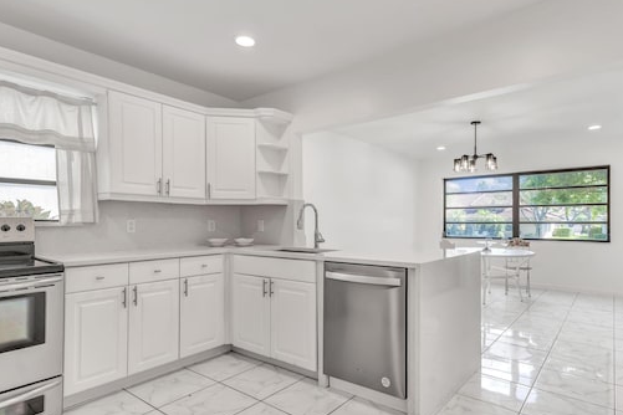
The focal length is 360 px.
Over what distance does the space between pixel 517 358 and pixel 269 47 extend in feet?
10.8

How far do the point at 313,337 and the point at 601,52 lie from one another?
8.27 feet

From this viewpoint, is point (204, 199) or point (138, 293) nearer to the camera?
point (138, 293)

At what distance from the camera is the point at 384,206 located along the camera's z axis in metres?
6.48

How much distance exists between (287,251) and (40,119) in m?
1.98

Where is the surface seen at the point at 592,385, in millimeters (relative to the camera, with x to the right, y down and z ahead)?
(1990, 1263, 2368)

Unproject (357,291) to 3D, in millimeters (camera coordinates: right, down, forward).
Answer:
(300, 542, 2277)

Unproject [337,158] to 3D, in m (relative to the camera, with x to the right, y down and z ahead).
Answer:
(0.39, -0.70, 5.30)

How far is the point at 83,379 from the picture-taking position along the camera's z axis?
7.52ft

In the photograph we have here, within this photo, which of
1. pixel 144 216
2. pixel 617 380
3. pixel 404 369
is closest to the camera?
pixel 404 369

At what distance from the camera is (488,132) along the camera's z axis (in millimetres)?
5423

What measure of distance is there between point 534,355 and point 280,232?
2628 millimetres

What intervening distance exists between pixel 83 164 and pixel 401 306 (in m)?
2.54

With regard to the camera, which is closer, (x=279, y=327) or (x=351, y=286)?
(x=351, y=286)

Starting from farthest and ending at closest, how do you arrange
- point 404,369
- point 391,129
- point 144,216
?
point 391,129
point 144,216
point 404,369

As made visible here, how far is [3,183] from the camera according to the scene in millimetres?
2601

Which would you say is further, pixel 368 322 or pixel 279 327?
pixel 279 327

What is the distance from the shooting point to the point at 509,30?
241cm

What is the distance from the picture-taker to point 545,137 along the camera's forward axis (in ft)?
18.8

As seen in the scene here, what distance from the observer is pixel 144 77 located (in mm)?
3449

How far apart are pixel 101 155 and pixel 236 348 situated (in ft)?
6.17

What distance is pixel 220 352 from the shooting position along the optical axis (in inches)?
123

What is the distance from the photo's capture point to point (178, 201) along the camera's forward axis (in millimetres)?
3227
